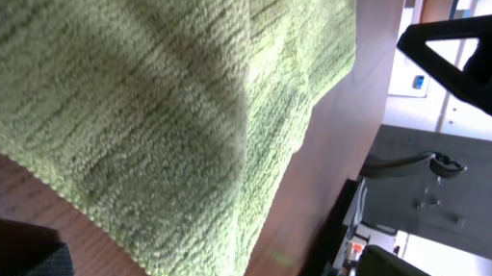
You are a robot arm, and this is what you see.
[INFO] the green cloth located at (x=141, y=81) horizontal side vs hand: left
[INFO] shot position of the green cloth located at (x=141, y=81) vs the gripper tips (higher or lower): higher
